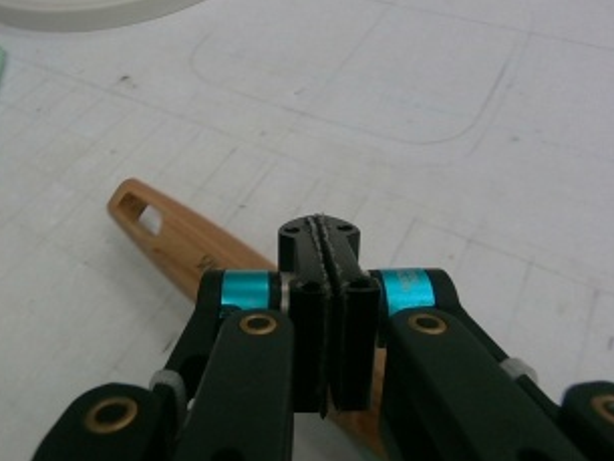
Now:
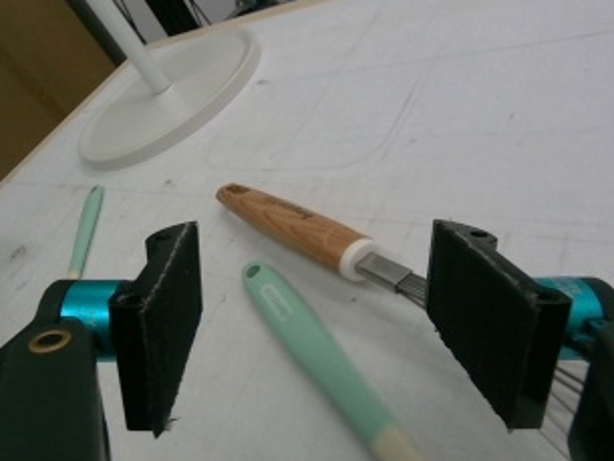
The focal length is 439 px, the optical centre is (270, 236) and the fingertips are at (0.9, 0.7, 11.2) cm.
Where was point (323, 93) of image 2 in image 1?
[372, 26]
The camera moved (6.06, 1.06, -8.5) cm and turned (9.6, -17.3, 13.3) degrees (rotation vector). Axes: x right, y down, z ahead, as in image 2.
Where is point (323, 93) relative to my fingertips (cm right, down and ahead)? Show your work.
Match in image 1: (372, 26)
Lens distortion: small
Without the rotation = (372, 26) rotated by (-9.6, 17.3, -13.3) degrees = (465, 60)
Shift in x = 465 − 323 = 142 px
Pixels from centre = 465 − 270 = 195 px
Depth = (focal length × move right − pixels from centre × move ahead) ÷ shift = (439 × 6.06 − 195 × (-8.5)) ÷ 142 = (2660.34 − (-1657.5)) ÷ 142 = 4317.84 ÷ 142 = 30.4 cm
Right of the camera = (x − centre x) × depth ÷ focal length = (323 − 270) × 30.4 ÷ 439 = 3.7 cm
Down from the camera = (y − centre y) × depth ÷ focal length = (93 − 236) × 30.4 ÷ 439 = -9.9 cm
From the fingertips = (right, down, depth) − fingertips = (3.7, -9.9, 30.4) − (0.9, 0.7, 11.2) = (2.8, -10.6, 19.2) cm
If I closed now, would that point be between the fingertips? no
